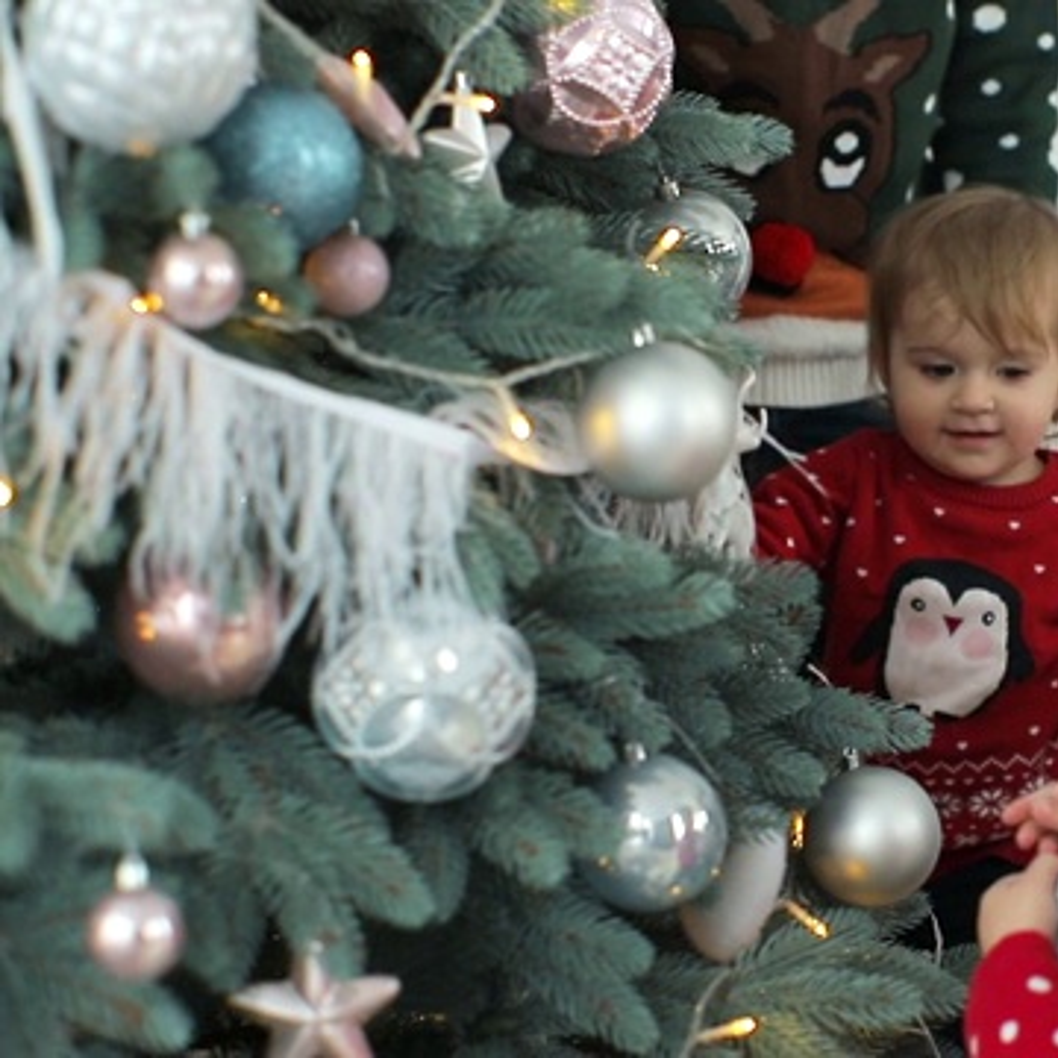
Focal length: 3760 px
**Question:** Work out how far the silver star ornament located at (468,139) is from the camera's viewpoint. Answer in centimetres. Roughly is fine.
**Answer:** 184

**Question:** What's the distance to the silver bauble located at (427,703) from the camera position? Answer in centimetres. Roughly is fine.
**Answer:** 173

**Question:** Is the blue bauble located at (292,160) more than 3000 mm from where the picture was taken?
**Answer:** No.

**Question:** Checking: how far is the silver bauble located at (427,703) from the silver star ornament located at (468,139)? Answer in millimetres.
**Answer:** 292

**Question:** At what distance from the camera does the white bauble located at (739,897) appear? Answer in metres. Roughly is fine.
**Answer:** 1.96

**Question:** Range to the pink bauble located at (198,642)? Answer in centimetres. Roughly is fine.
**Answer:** 171

